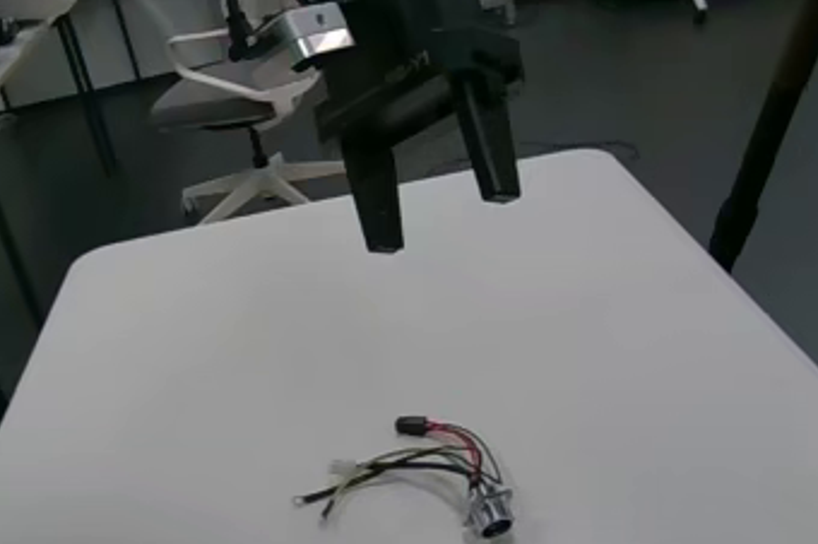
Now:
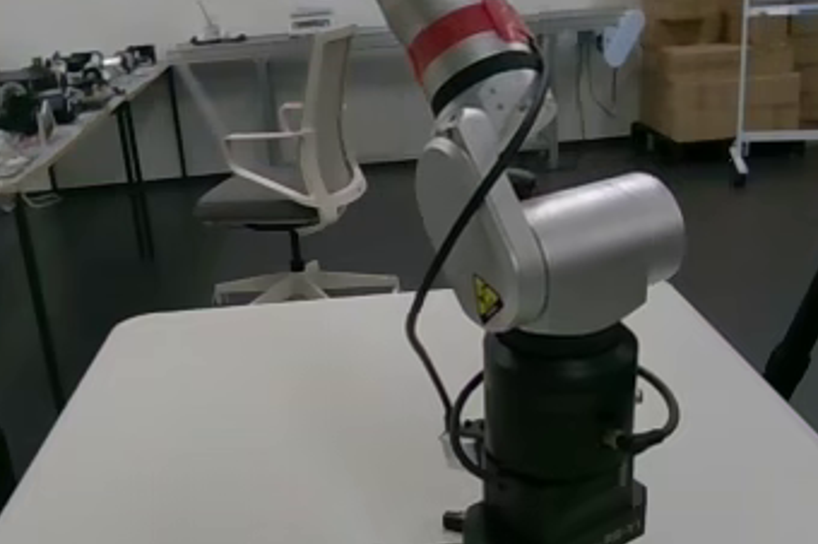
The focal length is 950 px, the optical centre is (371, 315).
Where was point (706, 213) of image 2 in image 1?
[664, 56]
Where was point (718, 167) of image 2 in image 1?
[677, 5]
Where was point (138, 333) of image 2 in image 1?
[98, 264]
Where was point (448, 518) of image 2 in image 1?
[401, 423]
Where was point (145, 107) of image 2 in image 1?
[86, 13]
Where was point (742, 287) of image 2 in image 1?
[706, 130]
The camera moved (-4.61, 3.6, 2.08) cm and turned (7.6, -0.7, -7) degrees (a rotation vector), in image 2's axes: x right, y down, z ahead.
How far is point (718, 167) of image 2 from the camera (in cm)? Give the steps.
Match in image 1: (677, 5)
Lens distortion: small
Corrected for the turn = (677, 5) rotated by (-7.6, 0.7, 7) degrees = (707, 177)
Disparity in x = 707 - 718 = -11 px
Pixels from centre = 707 - 371 = 336 px
Depth = (focal length × move right - pixels from centre × move ahead) / disparity = (950 × (-4.61) - 336 × 2.08) / (-11) = (-4379.5 - 698.88) / (-11) = -5078.38 / (-11) = 461.7 cm
